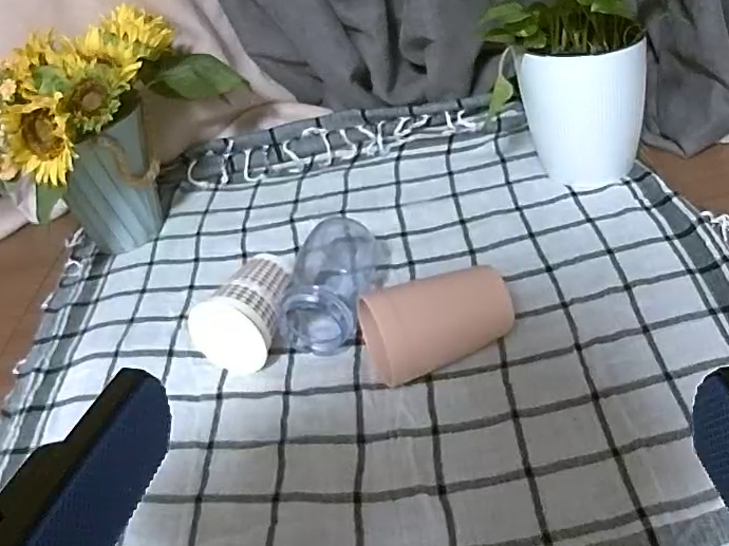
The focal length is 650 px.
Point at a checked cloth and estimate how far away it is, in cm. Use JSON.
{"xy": [511, 513], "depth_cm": 37.0}
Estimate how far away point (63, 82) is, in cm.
58.0
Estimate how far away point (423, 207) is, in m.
0.70
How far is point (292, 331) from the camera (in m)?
0.52
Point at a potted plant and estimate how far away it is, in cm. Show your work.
Location: (569, 32)
Edge pixels: (485, 33), (645, 59)
Size in the image = √((645 - 485)² + (59 - 33)²) = 162 px
True size ≈ 16.1 cm
Distance from the camera = focal length · true size / size in the image = 650 · 16.1 / 162 = 64.6 cm
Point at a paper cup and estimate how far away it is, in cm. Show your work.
Location: (417, 327)
Edge pixels: (425, 278), (451, 363)
Size in the image = √((451 - 425)² + (363 - 278)²) = 89 px
True size ≈ 6.6 cm
Distance from the camera = focal length · true size / size in the image = 650 · 6.6 / 89 = 48.2 cm
